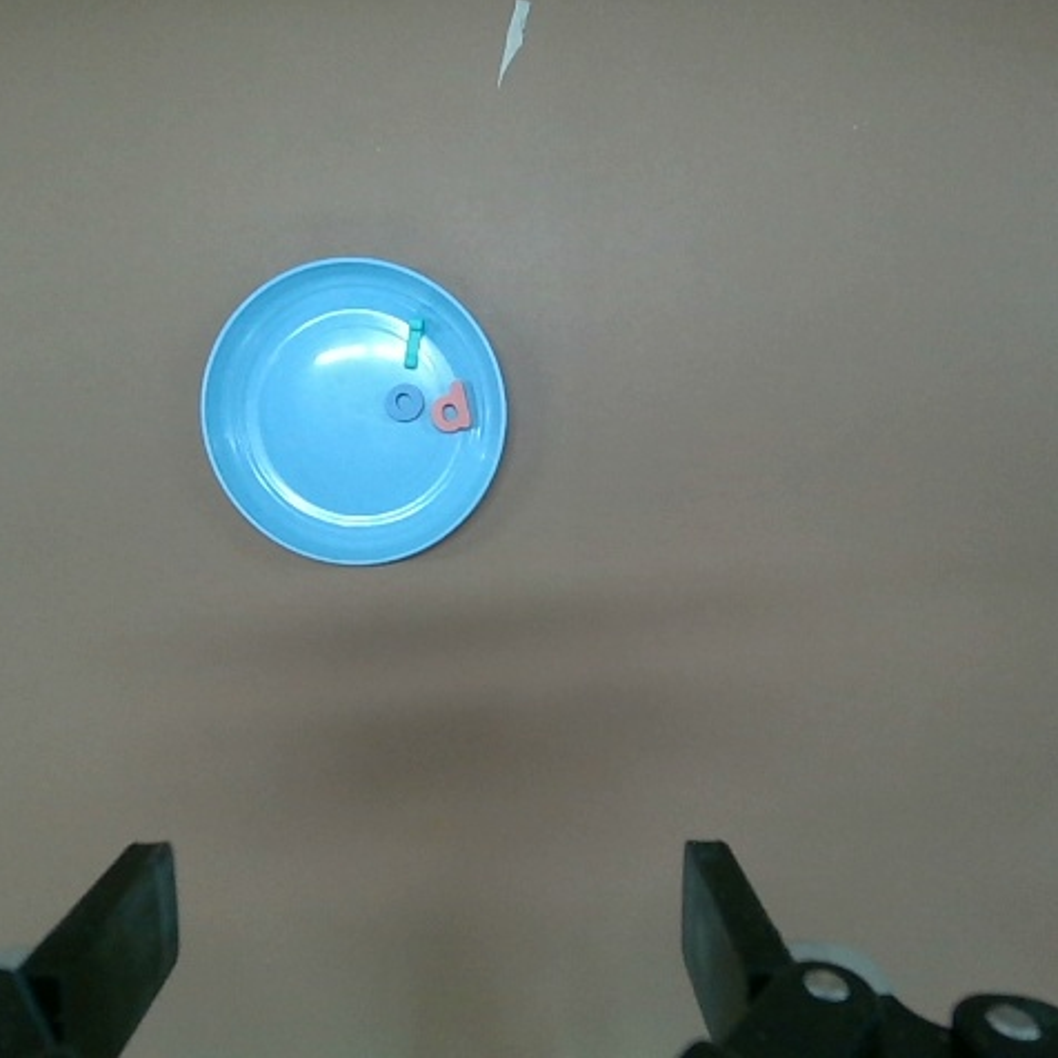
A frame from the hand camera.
Tell me if the blue plate is wider than 10 centimetres.
=> yes
